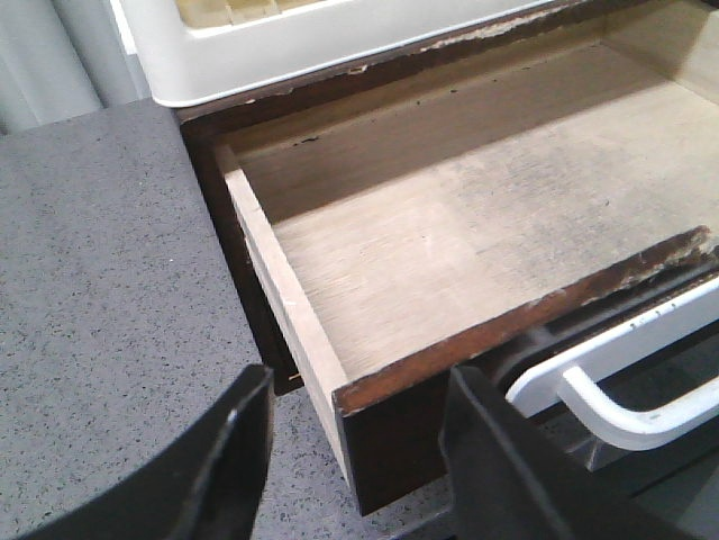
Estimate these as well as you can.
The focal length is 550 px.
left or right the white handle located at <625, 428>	Right
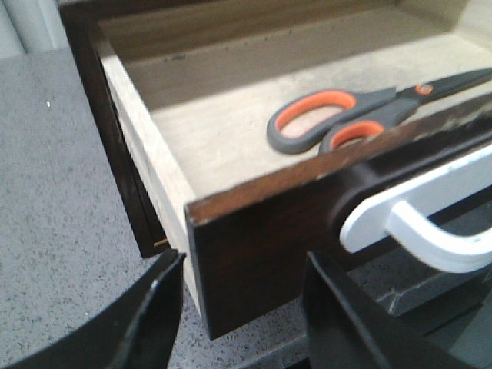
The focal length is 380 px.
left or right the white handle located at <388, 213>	Right
